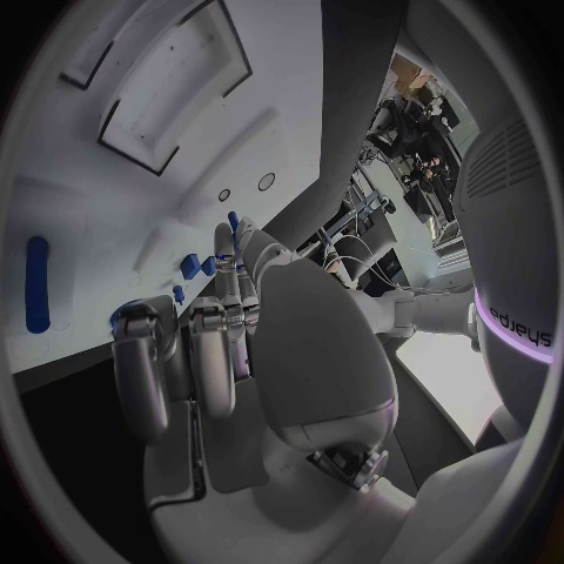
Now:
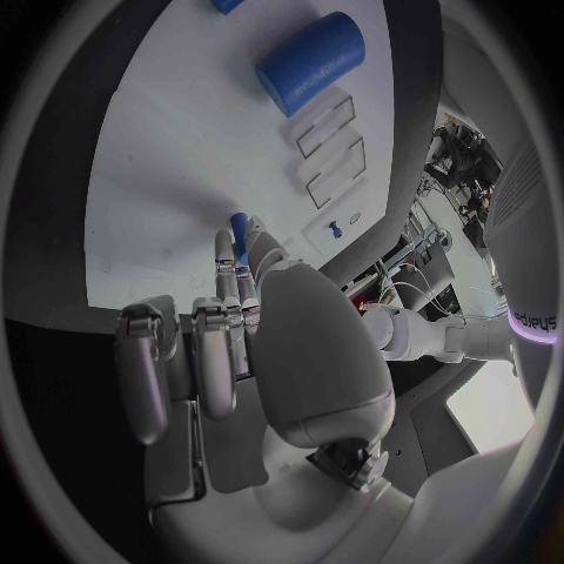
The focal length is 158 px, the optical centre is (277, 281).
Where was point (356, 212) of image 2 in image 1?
[268, 172]
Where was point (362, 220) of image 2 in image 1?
[284, 184]
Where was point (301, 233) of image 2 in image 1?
[174, 218]
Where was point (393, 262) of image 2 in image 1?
[335, 229]
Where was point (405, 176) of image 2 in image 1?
[348, 125]
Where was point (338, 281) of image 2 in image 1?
hidden
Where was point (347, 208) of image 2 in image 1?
[247, 166]
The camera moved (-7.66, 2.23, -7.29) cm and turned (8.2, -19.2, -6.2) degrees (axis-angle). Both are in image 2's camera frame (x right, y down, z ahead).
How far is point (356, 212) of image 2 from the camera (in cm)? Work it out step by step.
Same point in image 1: (268, 172)
Lens distortion: too large to triangulate
Depth ≈ 23.1 cm
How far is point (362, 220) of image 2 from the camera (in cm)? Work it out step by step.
Same point in image 1: (284, 184)
Lens distortion: too large to triangulate
Depth ≈ 26.6 cm
